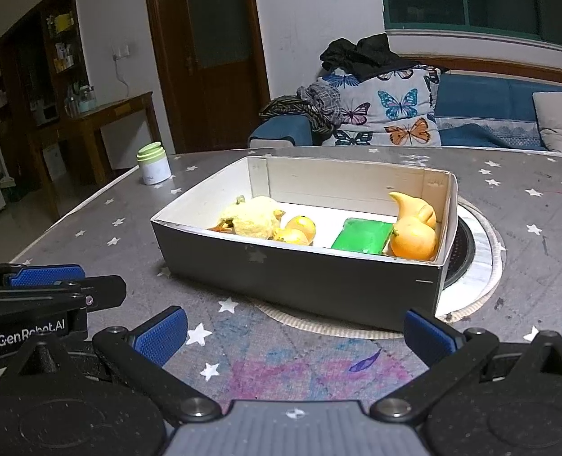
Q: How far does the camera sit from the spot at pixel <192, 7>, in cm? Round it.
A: It's 212 cm away.
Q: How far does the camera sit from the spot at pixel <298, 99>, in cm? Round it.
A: It's 162 cm away.
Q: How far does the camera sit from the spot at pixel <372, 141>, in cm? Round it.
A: It's 156 cm away.
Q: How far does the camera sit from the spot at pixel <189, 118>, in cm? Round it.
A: It's 250 cm away.
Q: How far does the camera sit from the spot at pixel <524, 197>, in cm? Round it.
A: It's 40 cm away.
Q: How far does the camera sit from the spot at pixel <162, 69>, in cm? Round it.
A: It's 222 cm away.
